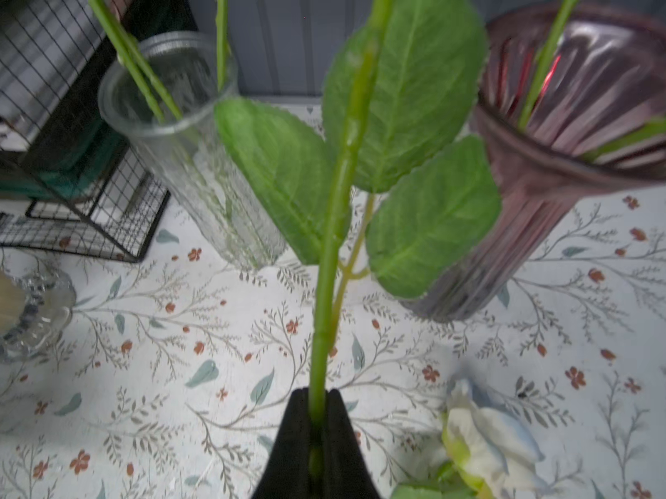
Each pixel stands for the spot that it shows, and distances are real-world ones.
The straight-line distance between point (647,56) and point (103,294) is 460 mm.
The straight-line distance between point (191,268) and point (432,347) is 276 mm.
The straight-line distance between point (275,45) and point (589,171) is 413 mm.
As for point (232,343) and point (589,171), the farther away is point (232,343).
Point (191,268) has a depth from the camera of 321 mm.
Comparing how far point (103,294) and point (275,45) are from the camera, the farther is point (275,45).
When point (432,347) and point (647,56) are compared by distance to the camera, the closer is point (647,56).
